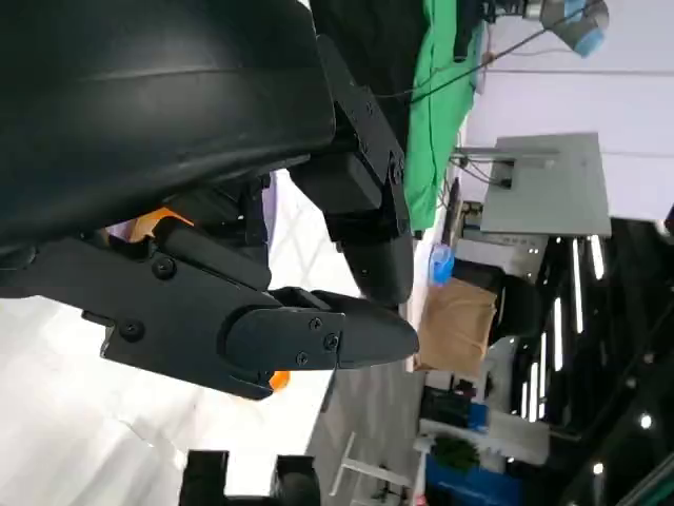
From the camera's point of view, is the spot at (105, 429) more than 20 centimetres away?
Yes

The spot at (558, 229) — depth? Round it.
Approx. 116 centimetres

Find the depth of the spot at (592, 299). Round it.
Approx. 498 centimetres

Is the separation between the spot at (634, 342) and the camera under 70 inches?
No

